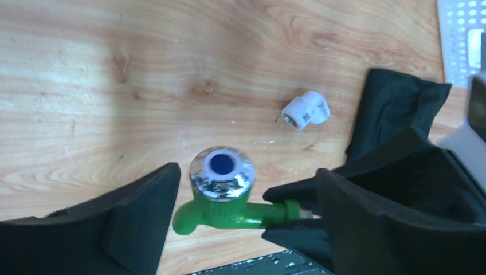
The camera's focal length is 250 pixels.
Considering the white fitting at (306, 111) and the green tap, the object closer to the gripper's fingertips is the green tap.
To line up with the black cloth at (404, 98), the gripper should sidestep right.
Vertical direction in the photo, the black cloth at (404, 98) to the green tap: down.
